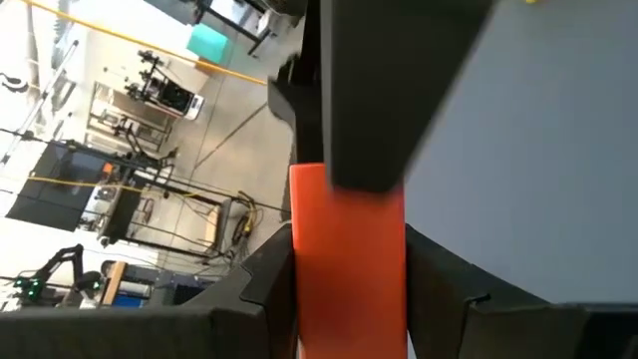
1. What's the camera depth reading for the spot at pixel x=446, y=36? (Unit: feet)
0.2 ft
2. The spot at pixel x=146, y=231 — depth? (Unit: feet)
9.4 ft
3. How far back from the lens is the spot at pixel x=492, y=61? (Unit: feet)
1.0 ft
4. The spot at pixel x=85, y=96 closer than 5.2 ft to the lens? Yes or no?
no
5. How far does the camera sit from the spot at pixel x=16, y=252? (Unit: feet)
8.6 ft
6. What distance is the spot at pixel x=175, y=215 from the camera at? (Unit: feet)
10.4 ft
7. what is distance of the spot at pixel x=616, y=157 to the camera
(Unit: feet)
0.6 ft
